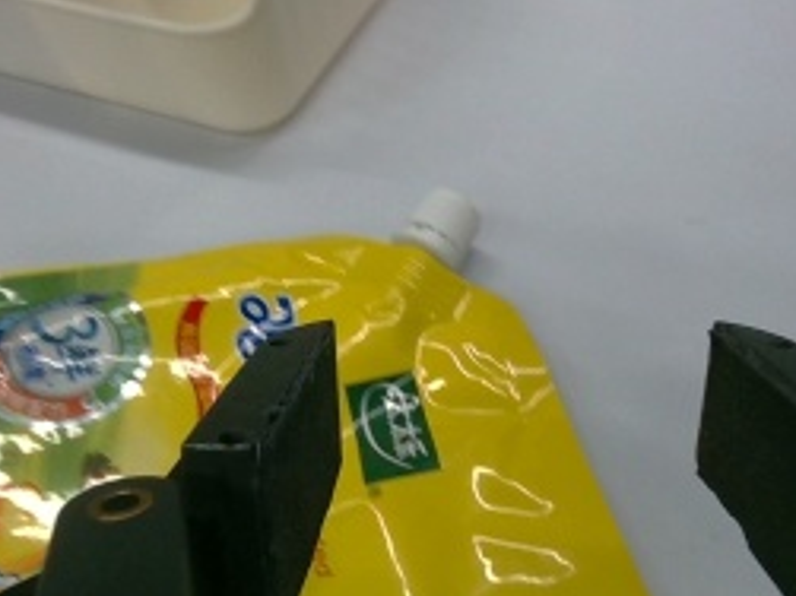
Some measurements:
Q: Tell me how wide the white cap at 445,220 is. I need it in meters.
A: I'd say 0.018 meters.
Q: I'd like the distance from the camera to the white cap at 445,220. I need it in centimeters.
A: Estimated at 20.0 centimeters.
